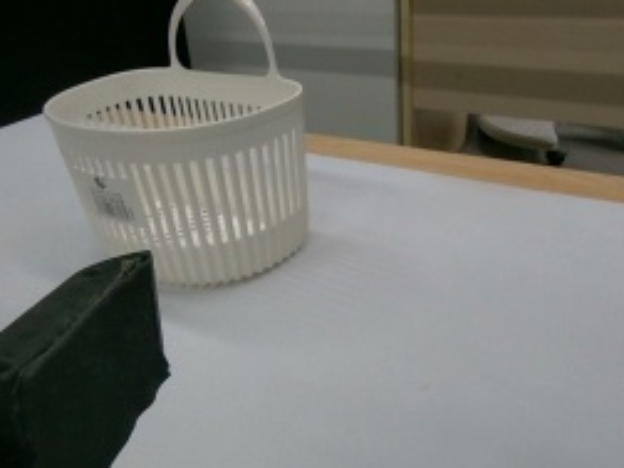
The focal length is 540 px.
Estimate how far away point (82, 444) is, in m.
0.071
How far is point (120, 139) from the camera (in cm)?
26.4
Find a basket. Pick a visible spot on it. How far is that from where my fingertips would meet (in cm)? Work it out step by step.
Where the fingertips would meet: at (392, 271), depth ≈ 11.2 cm
Basket: at (179, 137), depth ≈ 26.4 cm
Forward = object depth − fingertip depth = 26.4 − 11.2 = 15.2 cm
Right of the fingertips ≈ -9.3 cm
Down from the fingertips ≈ -5.7 cm
Distance = √(forward² + right² + down²) = √(15.2² + (-9.3)² + (-5.7)²) = 18.7 cm
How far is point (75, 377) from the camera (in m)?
0.070
